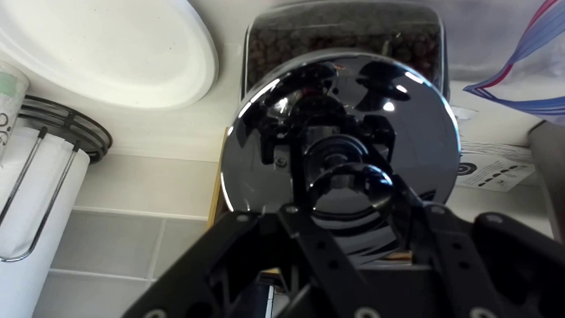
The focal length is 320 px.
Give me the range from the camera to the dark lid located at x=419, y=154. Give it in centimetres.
Roughly 18.5 centimetres.
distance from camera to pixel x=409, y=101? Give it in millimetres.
Roughly 173 millimetres.
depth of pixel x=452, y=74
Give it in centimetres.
Roughly 32.4 centimetres.
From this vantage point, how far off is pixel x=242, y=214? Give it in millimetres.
Roughly 119 millimetres.
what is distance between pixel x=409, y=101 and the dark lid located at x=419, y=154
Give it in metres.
Roughly 0.032 metres.
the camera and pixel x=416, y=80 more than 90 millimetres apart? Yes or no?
Yes.
